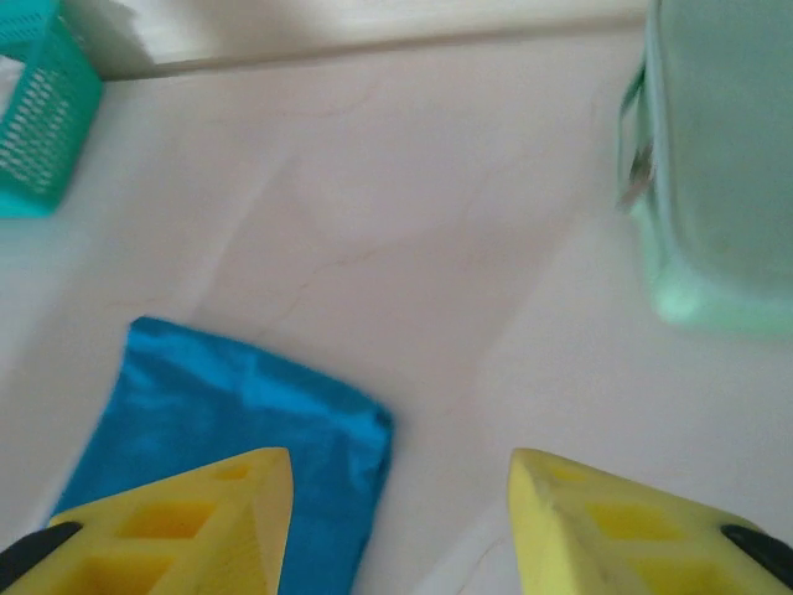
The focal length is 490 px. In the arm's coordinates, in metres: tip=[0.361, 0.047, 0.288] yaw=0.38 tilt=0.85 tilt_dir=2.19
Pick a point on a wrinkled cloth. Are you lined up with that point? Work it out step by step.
Wrinkled cloth: pixel (200, 397)
Spot straight below the gripper: (499, 474)
Offset right in the picture ≈ -0.256 m
Offset up in the picture ≈ 0.063 m
Picture right, in the arm's axes = (cos(yaw), sin(yaw)) = (cos(0.38), sin(0.38)) = (0.929, 0.371)
Picture up, in the arm's axes = (-sin(yaw), cos(yaw)) = (-0.371, 0.929)
Move = offset right × picture right + offset up × picture up = -0.256 × (0.929, 0.371) + 0.063 × (-0.371, 0.929) = (-0.261, -0.036) m
Goal = tip + move = (0.361, 0.047) + (-0.261, -0.036) = (0.100, 0.011) m
Length of the move = √((-0.261)² + (-0.036)²) = 0.263 m
Lined up (within 0.02 m)? 0.263 ≥ 0.02, so no
